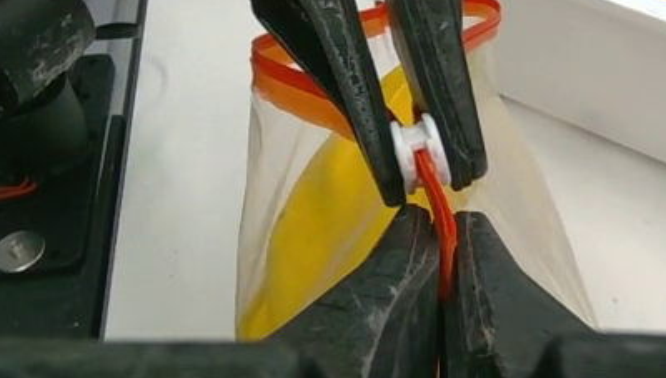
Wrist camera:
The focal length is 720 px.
Between pixel (490, 357) and pixel (85, 179), the one that lies farther from the camera is pixel (85, 179).
The straight-line distance between pixel (119, 37) and pixel (330, 97) is 0.489 m.
Depth comparison of pixel (330, 97) and pixel (570, 248): the farther is pixel (570, 248).
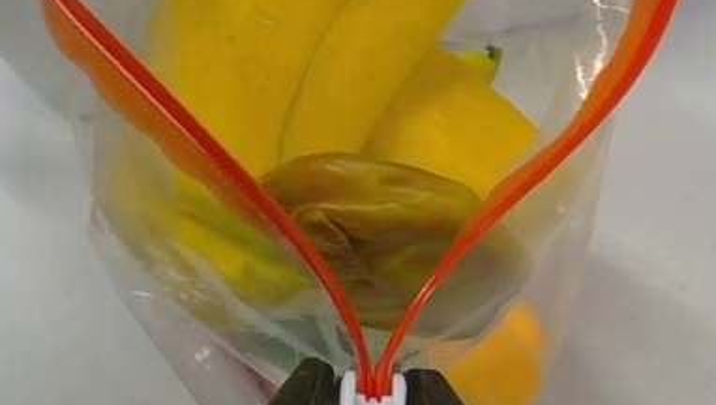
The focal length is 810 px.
Between pixel (75, 94) and pixel (685, 156), the one that lies farther from the camera is pixel (75, 94).
The straight-line distance between pixel (640, 400) and pixel (38, 375) is 0.280 m.
Depth comparison of pixel (640, 400) and pixel (315, 366): the farther is pixel (640, 400).
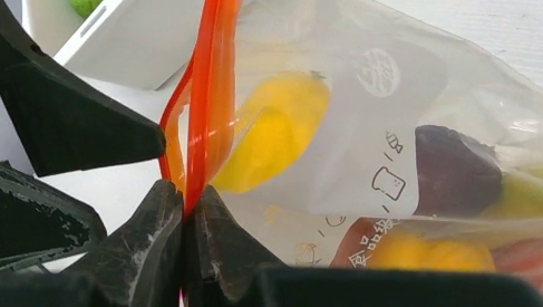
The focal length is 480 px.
Between pixel (203, 213) and pixel (536, 132), the one that lies farther from the camera is pixel (536, 132).
The straight-line distance between pixel (504, 243) and pixel (536, 132) is 0.075 m.
Depth comparison of pixel (504, 243) and pixel (176, 37): the farther is pixel (176, 37).
